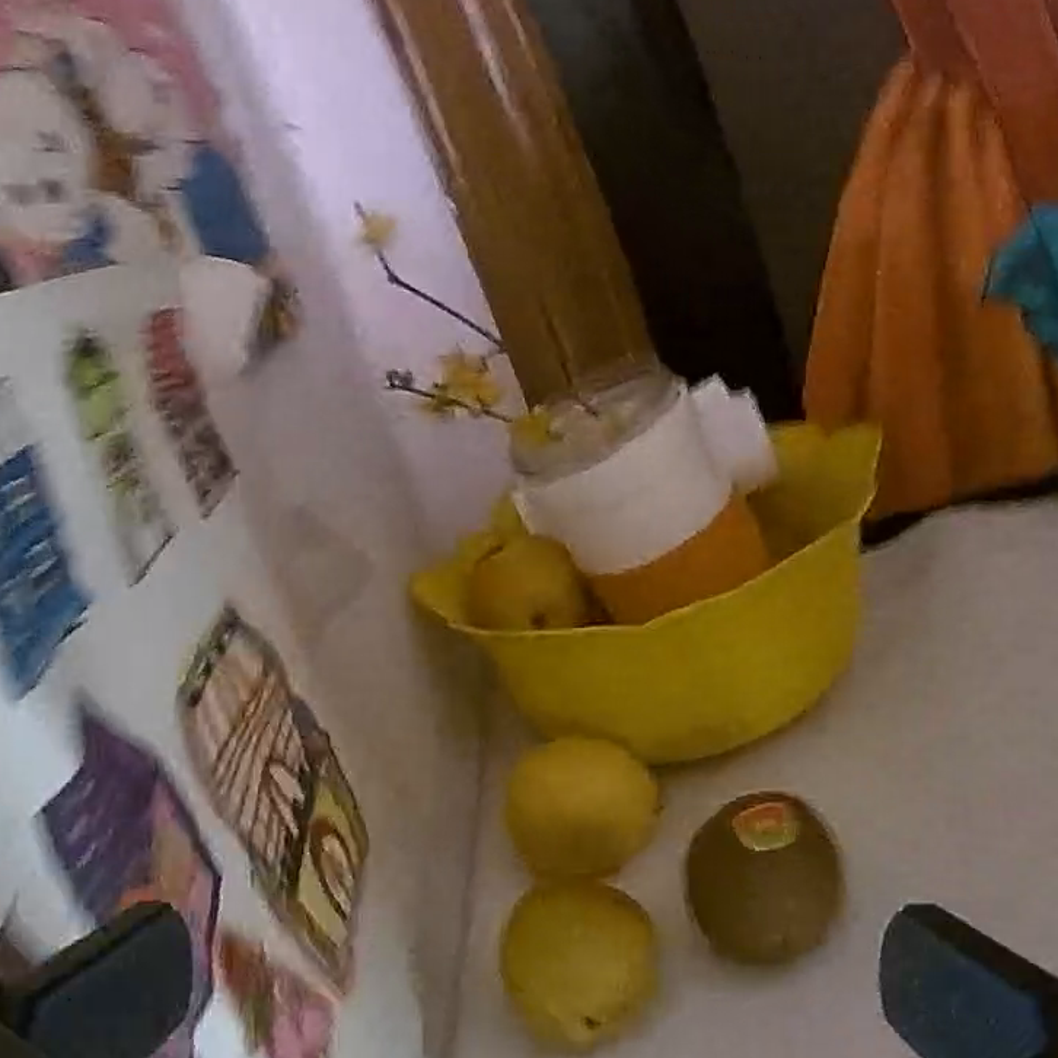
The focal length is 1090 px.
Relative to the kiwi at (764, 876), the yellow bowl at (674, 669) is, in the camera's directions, 2.1 centimetres to the left, 6.7 centimetres up and 7.8 centimetres forward.
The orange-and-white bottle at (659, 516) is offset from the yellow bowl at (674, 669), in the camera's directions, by 0.4 centimetres to the left, 6.3 centimetres up and 1.7 centimetres forward.
